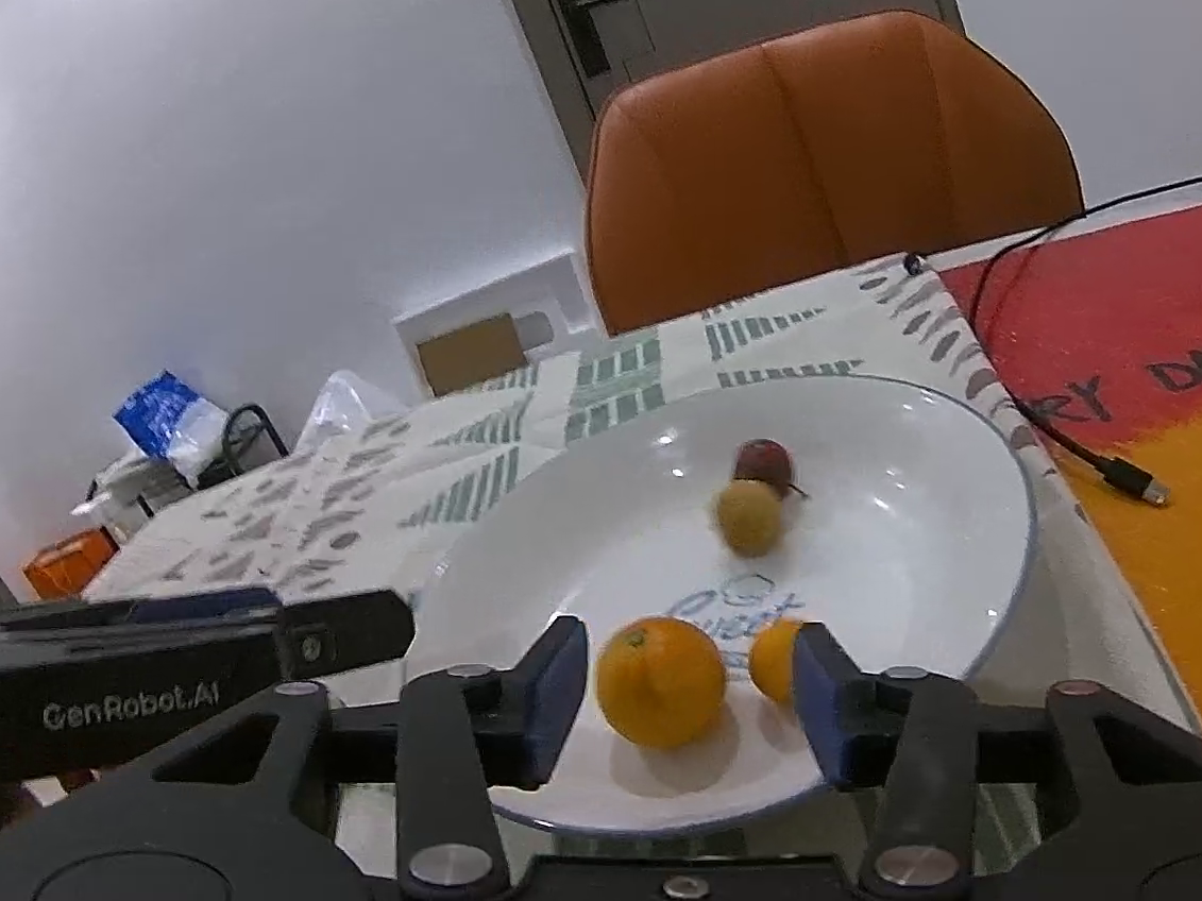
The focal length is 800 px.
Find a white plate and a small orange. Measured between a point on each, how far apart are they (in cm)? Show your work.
White plate: pixel (908, 548), depth ≈ 25.1 cm
Small orange: pixel (772, 648), depth ≈ 21.7 cm
Offset in the image plane ≈ 5.4 cm
Depth offset = 25.1 - 21.7 = 3.4 cm
Total distance = sqrt(offset in the image plane^2 + depth offset^2) = sqrt(5.4^2 + 3.4^2) = 6.4 cm
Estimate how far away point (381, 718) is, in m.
0.09
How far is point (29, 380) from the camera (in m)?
1.81
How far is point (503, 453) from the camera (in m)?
0.44
